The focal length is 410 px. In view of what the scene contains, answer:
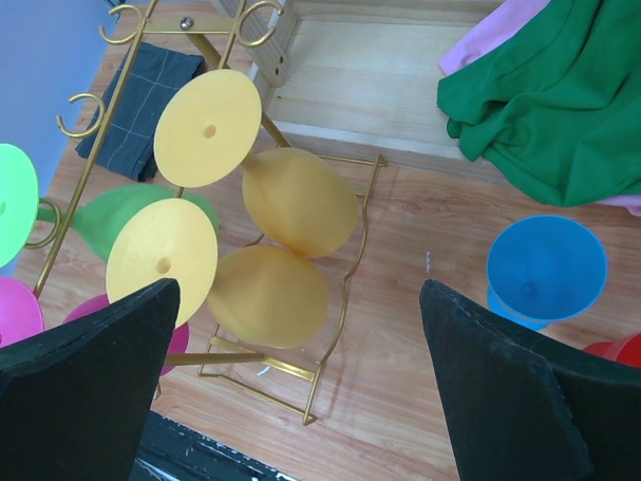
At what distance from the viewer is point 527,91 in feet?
1.530

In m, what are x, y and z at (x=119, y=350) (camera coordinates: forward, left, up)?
(0.106, 0.052, -0.029)

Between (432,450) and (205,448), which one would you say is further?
(205,448)

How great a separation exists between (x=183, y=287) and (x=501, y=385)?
0.550 feet

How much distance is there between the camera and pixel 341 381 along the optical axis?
0.505 metres

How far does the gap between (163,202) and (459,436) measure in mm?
189

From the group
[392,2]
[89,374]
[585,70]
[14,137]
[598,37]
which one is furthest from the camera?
[14,137]

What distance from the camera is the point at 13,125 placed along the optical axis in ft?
2.505

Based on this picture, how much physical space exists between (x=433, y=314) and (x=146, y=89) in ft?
2.412

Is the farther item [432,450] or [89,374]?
[432,450]

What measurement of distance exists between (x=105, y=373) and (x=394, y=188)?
0.485 m

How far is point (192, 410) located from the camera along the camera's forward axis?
560 millimetres

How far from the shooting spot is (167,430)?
56.4cm

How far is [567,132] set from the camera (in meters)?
0.419

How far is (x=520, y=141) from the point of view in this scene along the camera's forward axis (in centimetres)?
44.1

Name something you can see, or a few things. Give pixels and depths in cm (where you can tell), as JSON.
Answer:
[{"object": "green glass", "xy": [2, 203]}, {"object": "rack", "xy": [345, 293], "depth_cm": 53.2}]

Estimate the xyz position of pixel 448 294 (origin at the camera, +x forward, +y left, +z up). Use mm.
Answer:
(128, -40, -17)

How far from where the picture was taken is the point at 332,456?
486mm
